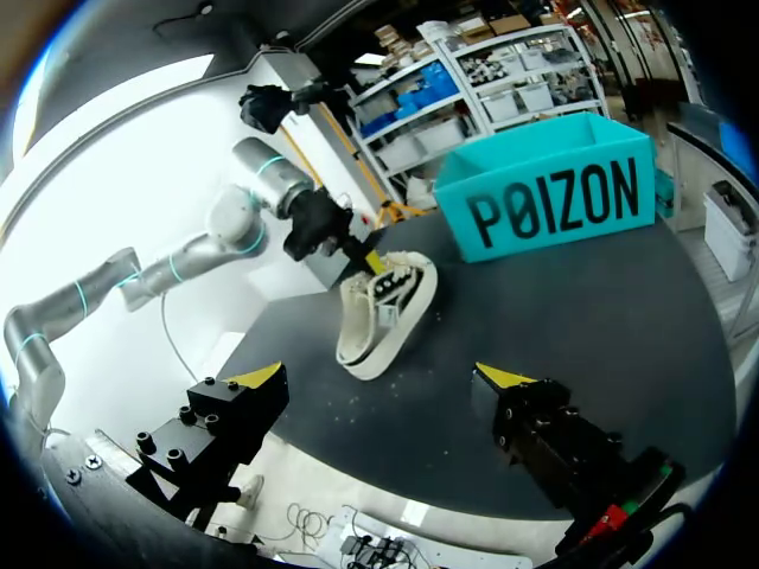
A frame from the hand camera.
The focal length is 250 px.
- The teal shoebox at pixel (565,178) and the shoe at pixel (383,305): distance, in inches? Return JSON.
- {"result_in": 13.3}
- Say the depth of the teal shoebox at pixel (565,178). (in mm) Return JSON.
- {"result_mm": 269}
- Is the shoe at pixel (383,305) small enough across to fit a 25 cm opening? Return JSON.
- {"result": true}
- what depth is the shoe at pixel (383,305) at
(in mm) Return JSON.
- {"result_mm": 371}
